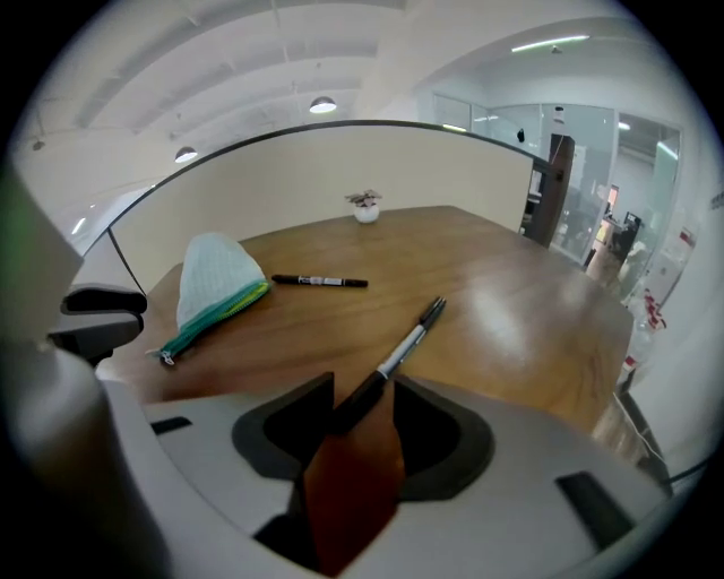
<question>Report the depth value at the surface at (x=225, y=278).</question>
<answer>Roughly 19.6 cm from the viewpoint.</answer>
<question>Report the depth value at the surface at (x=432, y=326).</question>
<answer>Roughly 14.8 cm from the viewpoint.</answer>
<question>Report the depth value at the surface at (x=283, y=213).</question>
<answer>Roughly 43.9 cm from the viewpoint.</answer>
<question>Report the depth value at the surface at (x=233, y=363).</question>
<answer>Roughly 13.0 cm from the viewpoint.</answer>
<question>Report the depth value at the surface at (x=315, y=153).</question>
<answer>Roughly 37.3 cm from the viewpoint.</answer>
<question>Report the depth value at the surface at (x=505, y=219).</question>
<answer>Roughly 63.9 cm from the viewpoint.</answer>
